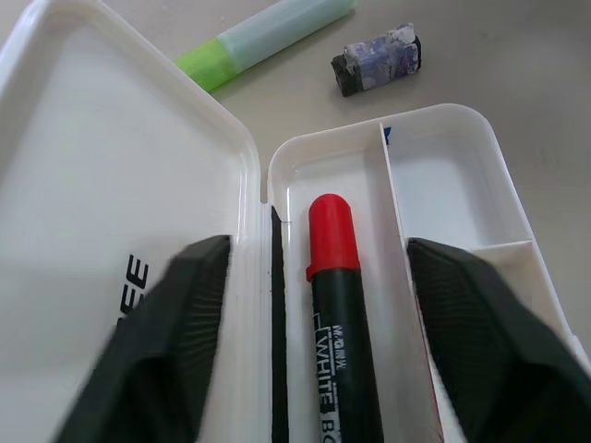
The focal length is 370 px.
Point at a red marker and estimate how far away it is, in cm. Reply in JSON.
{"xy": [332, 268], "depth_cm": 13.1}
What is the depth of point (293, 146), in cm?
17.4
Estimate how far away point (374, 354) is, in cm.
12.8
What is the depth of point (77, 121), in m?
0.095
